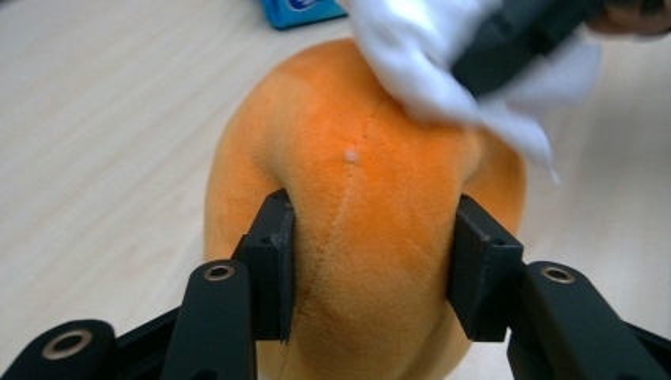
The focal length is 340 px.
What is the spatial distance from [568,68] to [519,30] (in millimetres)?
29

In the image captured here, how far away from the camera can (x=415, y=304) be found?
0.264ft

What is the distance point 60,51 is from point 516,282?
1.294ft

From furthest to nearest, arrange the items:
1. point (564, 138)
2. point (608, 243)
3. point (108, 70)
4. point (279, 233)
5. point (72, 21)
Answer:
1. point (72, 21)
2. point (108, 70)
3. point (564, 138)
4. point (608, 243)
5. point (279, 233)

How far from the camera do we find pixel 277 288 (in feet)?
0.23

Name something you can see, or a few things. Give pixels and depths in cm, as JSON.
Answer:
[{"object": "plush toy", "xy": [372, 182], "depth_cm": 7.6}, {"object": "wipe", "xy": [428, 64], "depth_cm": 7.8}]

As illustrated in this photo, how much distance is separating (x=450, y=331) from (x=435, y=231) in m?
0.03

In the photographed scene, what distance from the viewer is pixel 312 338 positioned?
3.20 inches

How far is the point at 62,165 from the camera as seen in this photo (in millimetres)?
230

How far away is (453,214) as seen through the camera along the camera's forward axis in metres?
0.08

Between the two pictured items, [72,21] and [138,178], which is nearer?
[138,178]

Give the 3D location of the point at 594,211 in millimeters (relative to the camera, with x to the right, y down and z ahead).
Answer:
(145, 12, 191)

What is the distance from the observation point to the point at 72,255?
0.19 meters

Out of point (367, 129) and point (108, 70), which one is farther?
point (108, 70)

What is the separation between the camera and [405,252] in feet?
0.25

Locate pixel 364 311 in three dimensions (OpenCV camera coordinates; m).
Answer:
(0.007, 0.027, 0.078)

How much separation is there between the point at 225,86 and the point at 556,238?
244 millimetres

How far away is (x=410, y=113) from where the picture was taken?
0.256 ft
